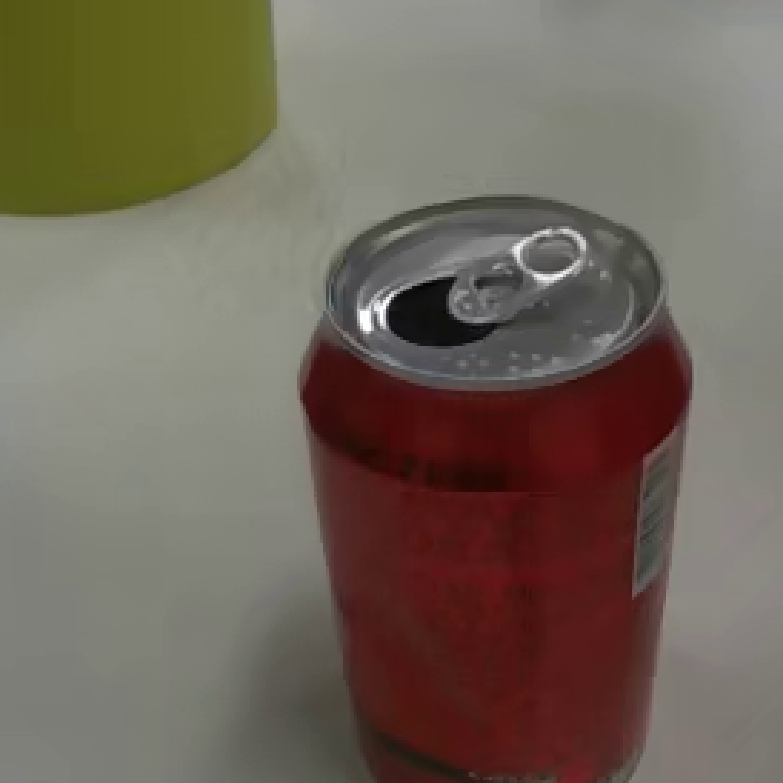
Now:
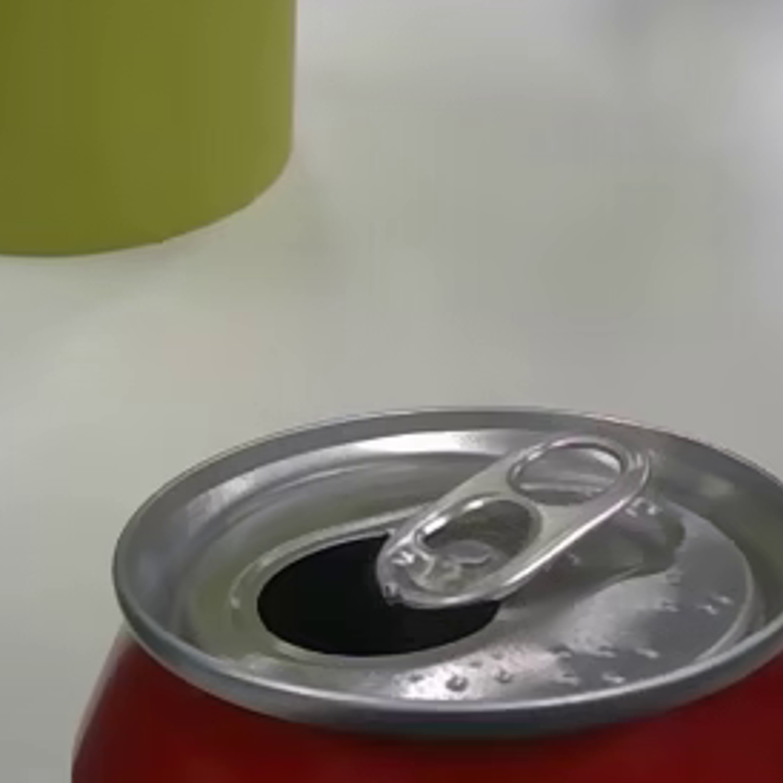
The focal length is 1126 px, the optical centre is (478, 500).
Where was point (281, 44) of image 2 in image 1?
[260, 25]
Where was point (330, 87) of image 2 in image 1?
[311, 67]
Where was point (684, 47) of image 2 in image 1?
[626, 12]
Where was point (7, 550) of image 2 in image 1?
[49, 426]
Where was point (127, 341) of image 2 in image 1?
[141, 273]
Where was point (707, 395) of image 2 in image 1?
hidden
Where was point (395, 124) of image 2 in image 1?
[368, 92]
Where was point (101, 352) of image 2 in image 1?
[120, 283]
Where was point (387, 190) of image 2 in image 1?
[359, 145]
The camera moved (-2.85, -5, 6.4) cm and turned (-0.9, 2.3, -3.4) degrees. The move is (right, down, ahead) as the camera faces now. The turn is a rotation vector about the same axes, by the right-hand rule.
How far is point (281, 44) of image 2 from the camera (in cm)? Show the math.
Match in image 1: (260, 25)
Lens distortion: small
Corrected for the turn = (260, 25) rotated by (0.9, -2.3, 3.4) degrees = (241, -14)
Disparity in y = -14 - 44 = -58 px
Pixels from centre = -14 - 500 = -514 px
Depth = (focal length * move down - pixels from centre * move ahead) / disparity = (1126 * (-5) - (-514) * 6.4) / (-58) = (-5630 - (-3289.6)) / (-58) = -2340.4 / (-58) = 40.4 cm
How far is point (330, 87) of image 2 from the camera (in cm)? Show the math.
Match in image 1: (311, 67)
Lens distortion: small
Corrected for the turn = (311, 67) rotated by (0.9, -2.3, 3.4) degrees = (290, 33)
Disparity in y = 33 - 87 = -54 px
Pixels from centre = 33 - 500 = -467 px
Depth = (focal length * move down - pixels from centre * move ahead) / disparity = (1126 * (-5) - (-467) * 6.4) / (-54) = (-5630 - (-2988.8)) / (-54) = -2641.2 / (-54) = 48.9 cm
